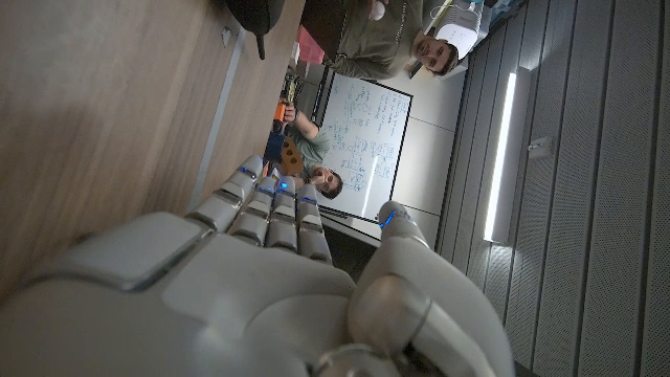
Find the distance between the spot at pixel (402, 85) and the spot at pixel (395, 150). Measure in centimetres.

My estimate is 80.8 centimetres.

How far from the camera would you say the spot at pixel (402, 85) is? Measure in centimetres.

It's roughly 252.2 centimetres from the lens.

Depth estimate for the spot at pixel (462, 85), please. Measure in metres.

Depth: 2.602 metres.

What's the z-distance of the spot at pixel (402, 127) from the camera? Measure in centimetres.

220.5 centimetres, roughly.

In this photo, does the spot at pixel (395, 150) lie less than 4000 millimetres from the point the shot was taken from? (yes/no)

Yes.

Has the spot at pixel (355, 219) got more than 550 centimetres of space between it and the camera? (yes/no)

No.

